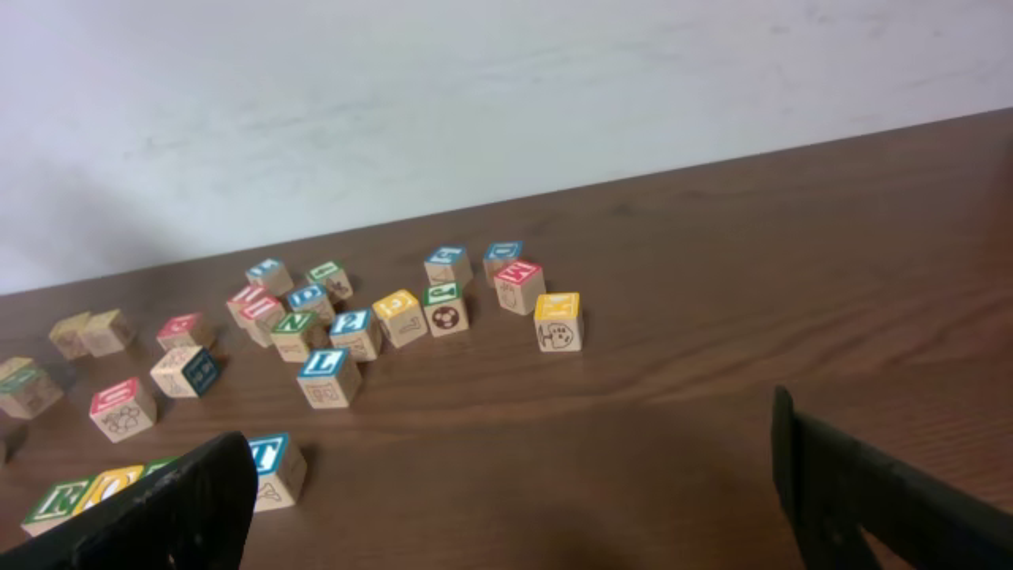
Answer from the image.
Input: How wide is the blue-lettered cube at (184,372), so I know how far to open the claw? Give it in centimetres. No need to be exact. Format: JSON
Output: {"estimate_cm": 4}
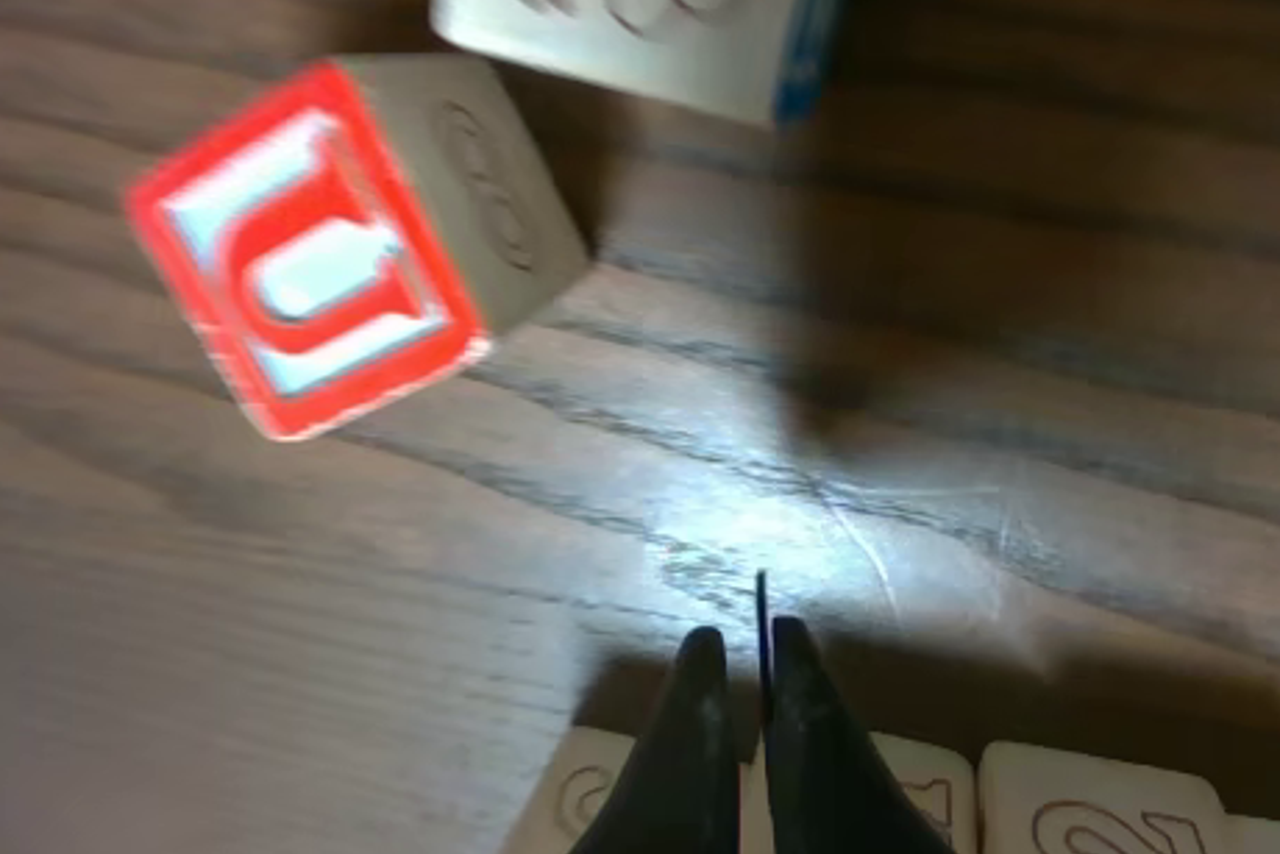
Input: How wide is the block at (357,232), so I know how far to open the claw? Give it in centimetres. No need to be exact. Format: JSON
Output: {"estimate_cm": 4}
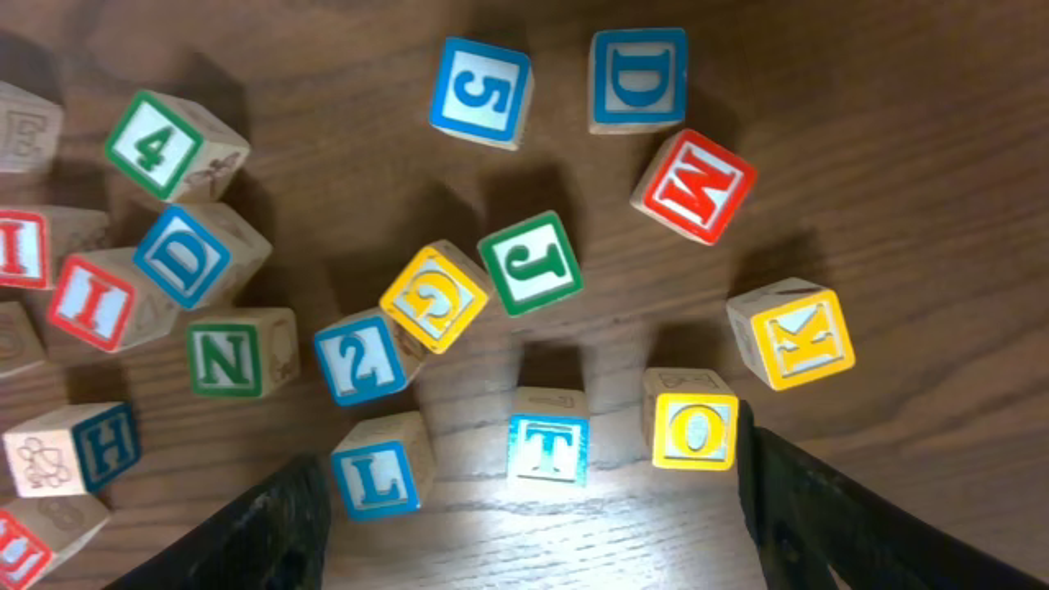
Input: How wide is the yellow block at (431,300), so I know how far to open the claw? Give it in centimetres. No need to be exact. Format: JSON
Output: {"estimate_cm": 3}
